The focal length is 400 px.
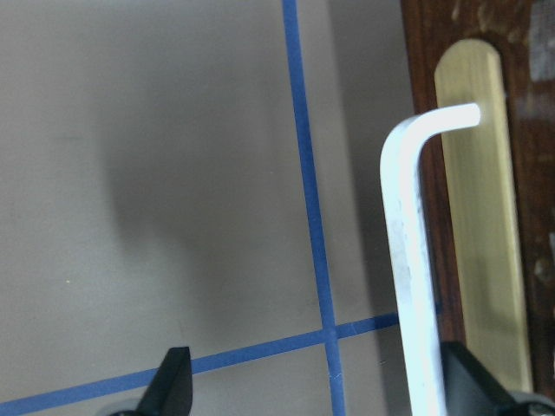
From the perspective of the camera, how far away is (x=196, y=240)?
26.3 centimetres

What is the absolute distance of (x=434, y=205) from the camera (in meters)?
0.19

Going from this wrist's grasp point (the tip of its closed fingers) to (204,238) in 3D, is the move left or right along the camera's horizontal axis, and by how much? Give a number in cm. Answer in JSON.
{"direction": "left", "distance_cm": 6.2}

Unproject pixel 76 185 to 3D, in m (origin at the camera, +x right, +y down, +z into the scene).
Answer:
(-0.122, -0.015, 0.242)

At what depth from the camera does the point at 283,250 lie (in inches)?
10.97

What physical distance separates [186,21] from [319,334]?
22.9cm

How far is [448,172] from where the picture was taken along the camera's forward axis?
17.8 cm

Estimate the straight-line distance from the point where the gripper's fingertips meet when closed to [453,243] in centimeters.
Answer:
8.2

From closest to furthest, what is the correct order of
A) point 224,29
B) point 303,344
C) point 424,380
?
point 424,380 < point 224,29 < point 303,344

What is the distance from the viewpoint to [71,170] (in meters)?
0.24

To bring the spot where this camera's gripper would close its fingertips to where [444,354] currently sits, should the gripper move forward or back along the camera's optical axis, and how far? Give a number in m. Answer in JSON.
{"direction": "back", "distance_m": 0.021}

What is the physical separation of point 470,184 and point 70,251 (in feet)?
0.73

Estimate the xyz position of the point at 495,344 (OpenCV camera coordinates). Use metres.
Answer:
(0.091, 0.057, 0.169)

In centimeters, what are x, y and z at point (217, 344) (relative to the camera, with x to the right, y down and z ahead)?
(-4.2, 9.1, 27.0)

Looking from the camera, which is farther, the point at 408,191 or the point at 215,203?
the point at 215,203

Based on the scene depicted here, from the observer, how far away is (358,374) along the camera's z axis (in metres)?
0.30

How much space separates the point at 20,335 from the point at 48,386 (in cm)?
3.6

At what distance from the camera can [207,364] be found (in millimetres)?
269

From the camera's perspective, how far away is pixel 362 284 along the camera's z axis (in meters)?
0.30

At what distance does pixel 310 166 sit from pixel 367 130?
51 mm

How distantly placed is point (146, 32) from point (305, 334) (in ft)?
0.74

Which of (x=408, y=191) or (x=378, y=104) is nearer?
(x=408, y=191)

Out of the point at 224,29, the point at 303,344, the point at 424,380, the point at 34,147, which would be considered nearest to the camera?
the point at 424,380

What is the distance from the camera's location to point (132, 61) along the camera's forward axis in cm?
24.7

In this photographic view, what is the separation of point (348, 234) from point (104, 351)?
7.04 inches

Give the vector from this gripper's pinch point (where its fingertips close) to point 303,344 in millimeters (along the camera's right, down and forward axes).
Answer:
(5, 39, 126)

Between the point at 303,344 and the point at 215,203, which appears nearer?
the point at 215,203
